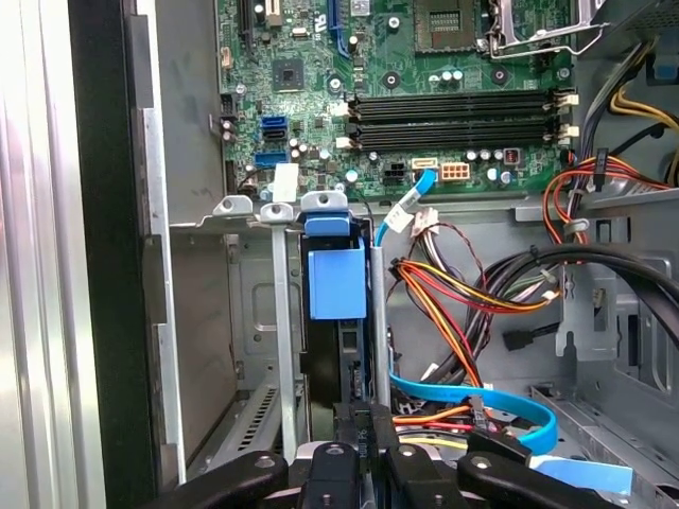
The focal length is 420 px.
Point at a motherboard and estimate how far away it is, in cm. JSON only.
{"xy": [366, 92], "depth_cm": 29.1}
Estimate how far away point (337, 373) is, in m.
0.164
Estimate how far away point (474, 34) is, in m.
0.287
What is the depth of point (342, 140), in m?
0.275
